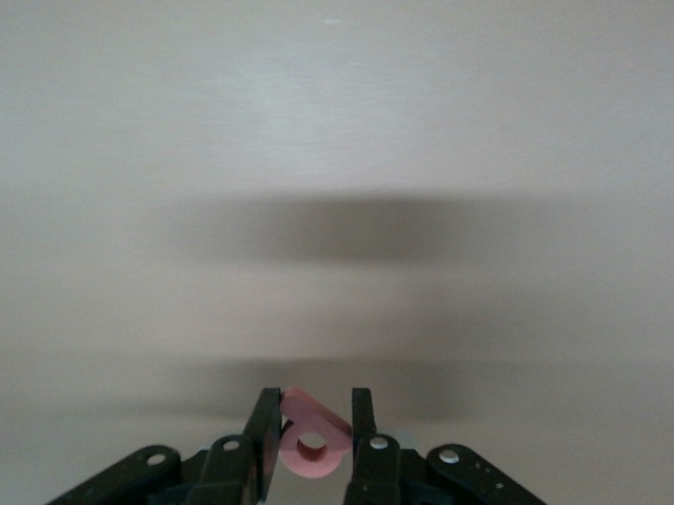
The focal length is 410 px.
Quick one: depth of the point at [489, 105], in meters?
Close to 0.171m.
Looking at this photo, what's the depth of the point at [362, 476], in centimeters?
It's 9.6cm away.
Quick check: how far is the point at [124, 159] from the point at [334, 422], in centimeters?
My estimate is 14.3cm.
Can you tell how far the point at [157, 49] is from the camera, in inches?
6.7in or so.
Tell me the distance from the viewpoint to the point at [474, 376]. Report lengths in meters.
The camera is 0.195m from the point at [474, 376].
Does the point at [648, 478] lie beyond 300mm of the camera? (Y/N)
N
